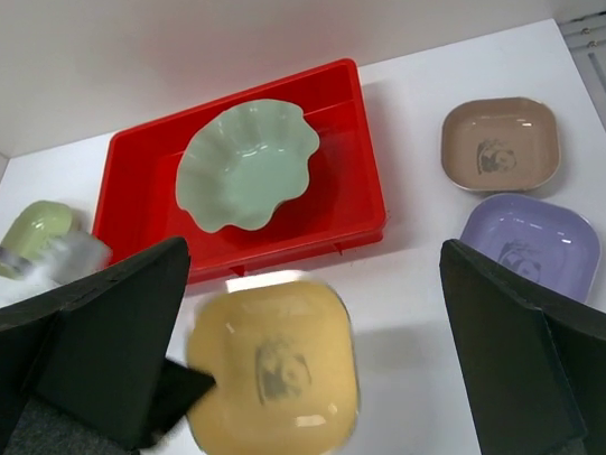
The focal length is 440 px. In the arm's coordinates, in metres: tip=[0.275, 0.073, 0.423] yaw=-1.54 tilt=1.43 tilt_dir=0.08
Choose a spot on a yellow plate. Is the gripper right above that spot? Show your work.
Yellow plate: pixel (276, 349)
Where the gripper would land: (448, 395)
Gap right in the picture ≈ -0.118 m
Gap up in the picture ≈ 0.019 m
Picture right, in the arm's axes = (cos(yaw), sin(yaw)) = (cos(-1.54), sin(-1.54)) = (0.031, -1.000)
Picture up, in the arm's axes = (-sin(yaw), cos(yaw)) = (1.000, 0.031)
Move = gap right × picture right + gap up × picture up = -0.118 × (0.031, -1.000) + 0.019 × (1.000, 0.031) = (0.015, 0.119) m
New position = tip + move = (0.275, 0.073) + (0.015, 0.119) = (0.290, 0.192) m
Distance to move = √(0.015² + 0.119²) = 0.120 m
Lined up (within 0.02 m)? 0.120 ≥ 0.02, so no
